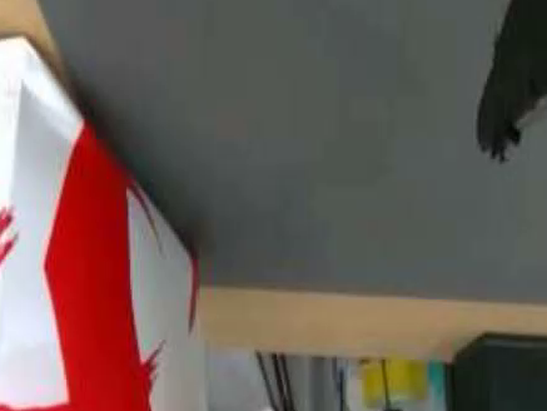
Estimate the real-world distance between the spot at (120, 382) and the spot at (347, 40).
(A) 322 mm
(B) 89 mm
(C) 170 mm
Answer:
(C) 170 mm
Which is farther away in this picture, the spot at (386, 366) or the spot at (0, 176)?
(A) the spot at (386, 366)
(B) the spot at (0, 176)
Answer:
(A) the spot at (386, 366)
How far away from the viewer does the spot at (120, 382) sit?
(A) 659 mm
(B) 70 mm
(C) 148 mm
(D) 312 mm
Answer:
(D) 312 mm
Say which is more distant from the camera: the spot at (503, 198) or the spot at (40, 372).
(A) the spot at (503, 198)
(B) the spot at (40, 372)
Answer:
(A) the spot at (503, 198)
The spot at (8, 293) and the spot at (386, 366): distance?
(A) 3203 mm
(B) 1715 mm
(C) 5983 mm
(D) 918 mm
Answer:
(D) 918 mm
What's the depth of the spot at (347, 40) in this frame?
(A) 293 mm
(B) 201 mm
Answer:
(A) 293 mm
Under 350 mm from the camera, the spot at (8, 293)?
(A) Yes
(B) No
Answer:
(A) Yes
